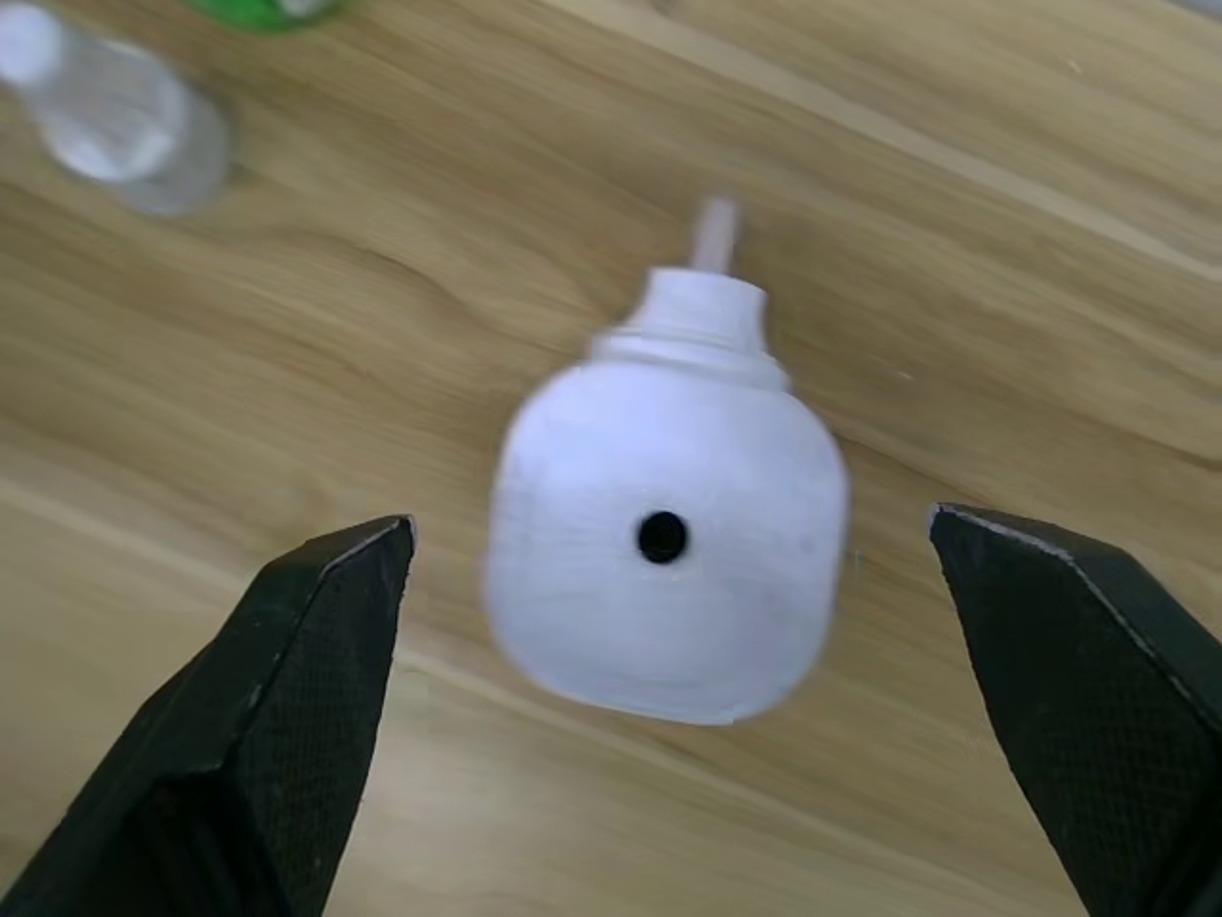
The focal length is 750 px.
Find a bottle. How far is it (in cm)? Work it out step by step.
Location: (121, 119)
Endpoints: (68, 167), (138, 50)
Size in pixels = sqrt((138 - 68)^2 + (167 - 50)^2) = 136 px
Physical size: about 2.4 cm
Depth = focal length * physical size / size in pixels = 750 * 2.4 / 136 = 13.2 cm
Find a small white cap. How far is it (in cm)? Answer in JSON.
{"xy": [31, 46], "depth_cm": 11.0}
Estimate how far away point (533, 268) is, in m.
0.15
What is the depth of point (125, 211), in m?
0.15
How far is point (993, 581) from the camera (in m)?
0.09
